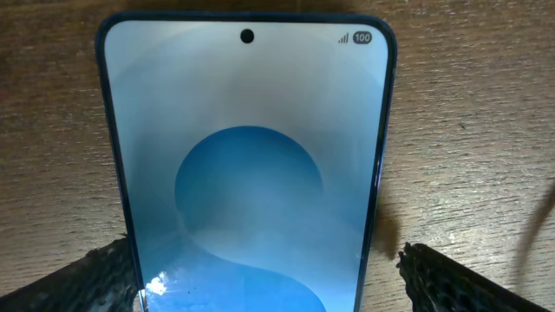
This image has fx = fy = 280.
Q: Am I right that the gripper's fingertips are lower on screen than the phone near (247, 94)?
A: Yes.
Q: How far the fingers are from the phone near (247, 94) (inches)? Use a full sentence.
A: Distance from the claw tips to the phone is estimated at 2.1 inches.
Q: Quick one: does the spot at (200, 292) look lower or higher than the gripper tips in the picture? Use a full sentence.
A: The spot at (200, 292) is lower in the picture.
